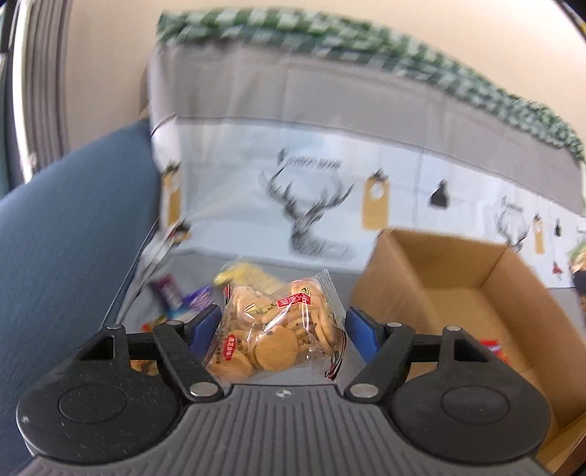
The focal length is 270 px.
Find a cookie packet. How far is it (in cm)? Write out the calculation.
Position in the image: (293, 326)
Edge pixels: (217, 329), (343, 324)
Size in pixels = √((343 − 217)² + (329 − 324)²) = 126 px
Real size ≈ 6.3 cm
Distance = focal length × real size / size in pixels = 270 × 6.3 / 126 = 13.5 cm
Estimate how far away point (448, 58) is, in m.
0.574
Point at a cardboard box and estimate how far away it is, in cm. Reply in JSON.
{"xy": [495, 288], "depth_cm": 38.8}
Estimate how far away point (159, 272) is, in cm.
38.3
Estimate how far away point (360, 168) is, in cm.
54.5
